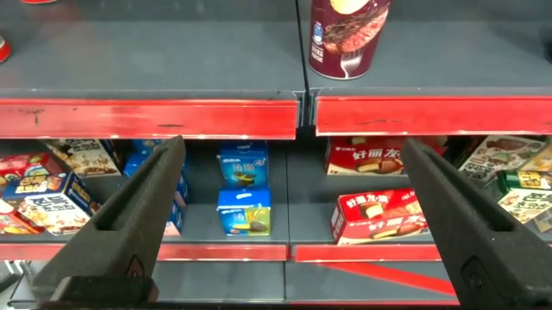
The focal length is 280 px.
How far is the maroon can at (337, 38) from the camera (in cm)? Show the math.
Real size ≈ 6.2 cm
Edge pixels: (310, 37), (376, 40)
Size in the image = √((376 - 310)² + (40 - 37)²) = 66 px
Distance = focal length × real size / size in the image = 280 × 6.2 / 66 = 26.3 cm
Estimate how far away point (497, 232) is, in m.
0.08
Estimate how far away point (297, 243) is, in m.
0.58
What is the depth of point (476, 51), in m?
0.31
